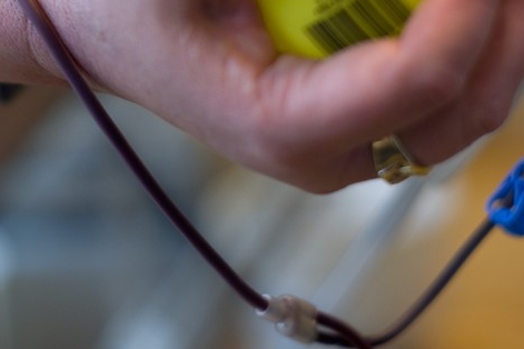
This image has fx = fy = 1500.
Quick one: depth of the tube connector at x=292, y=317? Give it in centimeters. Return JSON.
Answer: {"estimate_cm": 43.1}
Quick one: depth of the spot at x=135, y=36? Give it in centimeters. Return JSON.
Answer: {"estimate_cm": 40.1}
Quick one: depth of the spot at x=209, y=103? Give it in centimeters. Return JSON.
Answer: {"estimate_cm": 39.2}
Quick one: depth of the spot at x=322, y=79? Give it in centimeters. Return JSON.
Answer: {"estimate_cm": 36.9}
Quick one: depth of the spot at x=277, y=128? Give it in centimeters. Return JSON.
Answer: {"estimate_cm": 37.8}
